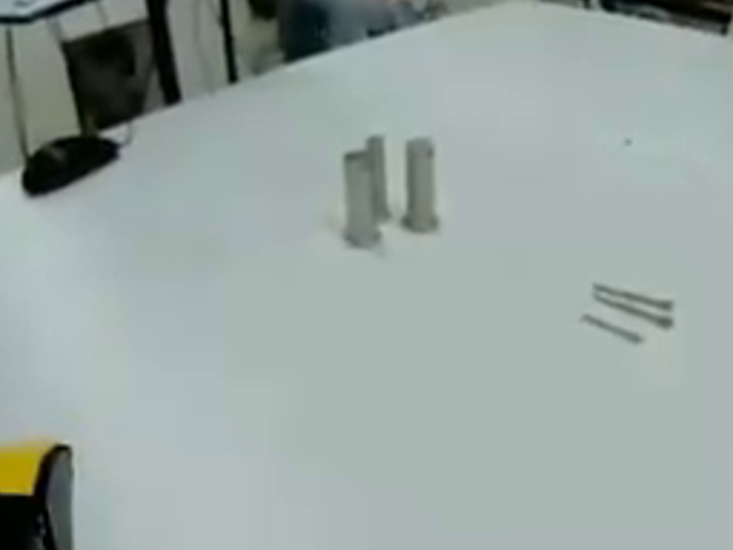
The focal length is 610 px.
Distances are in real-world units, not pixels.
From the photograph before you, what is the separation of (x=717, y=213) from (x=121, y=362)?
0.44 metres

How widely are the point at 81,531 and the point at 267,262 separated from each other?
0.23m

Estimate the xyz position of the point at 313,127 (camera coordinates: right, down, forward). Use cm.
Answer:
(-5.5, -15.1, 61.1)

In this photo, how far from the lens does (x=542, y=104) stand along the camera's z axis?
63.5 centimetres

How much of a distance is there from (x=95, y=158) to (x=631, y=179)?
50.3 cm

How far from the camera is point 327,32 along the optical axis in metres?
2.31

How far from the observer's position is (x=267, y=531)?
0.24 meters

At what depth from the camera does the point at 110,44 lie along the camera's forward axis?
7.340 ft

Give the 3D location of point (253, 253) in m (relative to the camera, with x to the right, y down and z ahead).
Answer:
(-0.080, -0.014, 0.425)

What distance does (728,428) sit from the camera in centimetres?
26.1

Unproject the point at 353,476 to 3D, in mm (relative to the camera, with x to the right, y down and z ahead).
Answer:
(-6, 92, 267)

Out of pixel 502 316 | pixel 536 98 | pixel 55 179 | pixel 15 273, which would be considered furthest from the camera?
pixel 536 98

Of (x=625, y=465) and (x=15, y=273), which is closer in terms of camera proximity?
(x=625, y=465)

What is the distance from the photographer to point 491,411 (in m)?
0.29

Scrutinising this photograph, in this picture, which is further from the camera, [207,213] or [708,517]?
[207,213]

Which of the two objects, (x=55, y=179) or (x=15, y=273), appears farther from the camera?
(x=55, y=179)

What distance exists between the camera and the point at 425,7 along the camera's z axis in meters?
2.33

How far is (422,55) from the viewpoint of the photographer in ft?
2.65

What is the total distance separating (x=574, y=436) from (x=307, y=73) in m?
0.63

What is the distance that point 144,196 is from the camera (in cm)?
50.7

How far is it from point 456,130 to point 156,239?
1.012ft

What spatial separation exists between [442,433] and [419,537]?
0.194ft

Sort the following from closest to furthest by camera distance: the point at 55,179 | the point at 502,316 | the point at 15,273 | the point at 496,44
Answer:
the point at 502,316 → the point at 15,273 → the point at 55,179 → the point at 496,44
